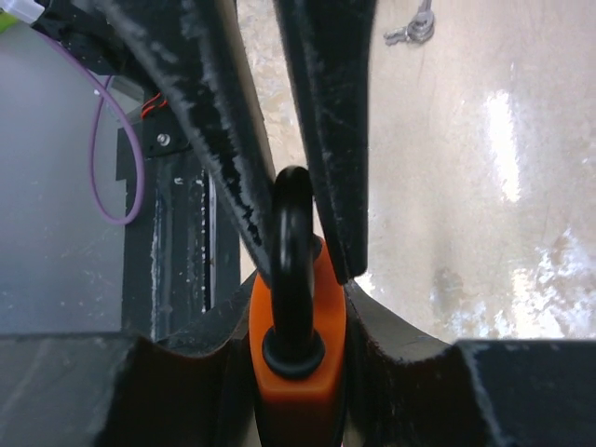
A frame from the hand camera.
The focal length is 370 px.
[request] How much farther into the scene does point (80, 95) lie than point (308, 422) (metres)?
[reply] 0.410 metres
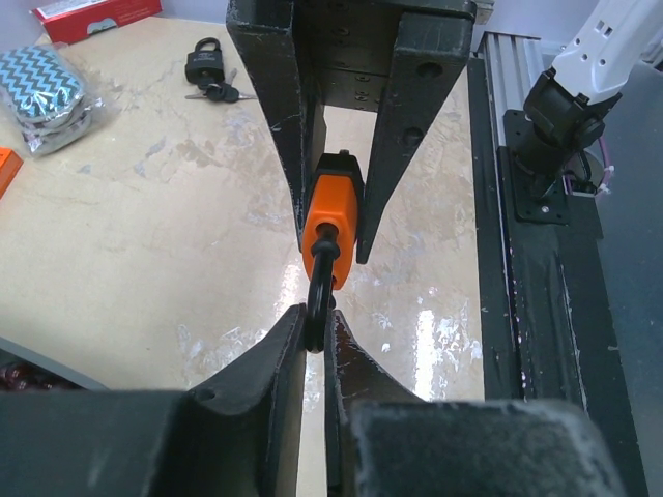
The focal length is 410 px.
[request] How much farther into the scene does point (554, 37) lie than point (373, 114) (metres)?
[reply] 0.096 metres
